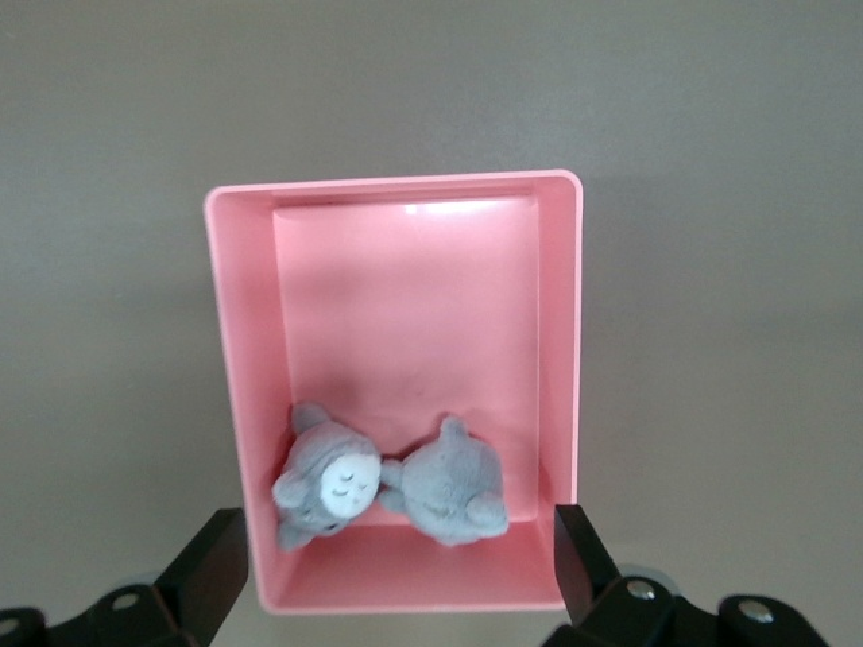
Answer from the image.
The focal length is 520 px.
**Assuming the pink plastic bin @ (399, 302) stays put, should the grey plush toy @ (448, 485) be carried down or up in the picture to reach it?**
up

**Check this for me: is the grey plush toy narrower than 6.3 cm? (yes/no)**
No

